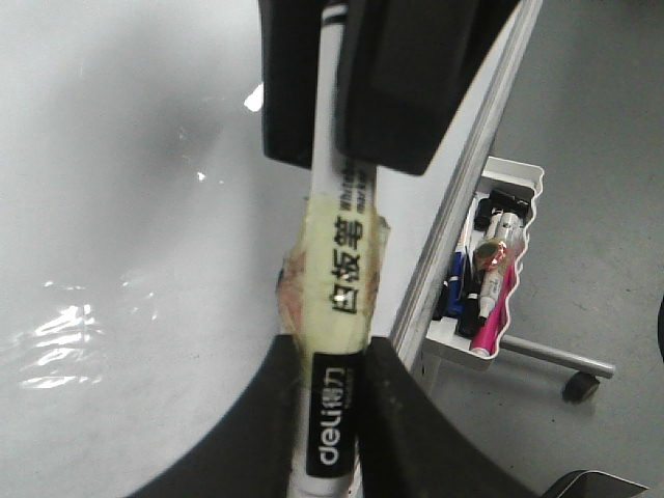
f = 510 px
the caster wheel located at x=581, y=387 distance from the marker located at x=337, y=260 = 1103 millimetres.
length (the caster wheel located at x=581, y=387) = 73 millimetres.
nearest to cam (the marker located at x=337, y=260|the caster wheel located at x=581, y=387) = The marker.
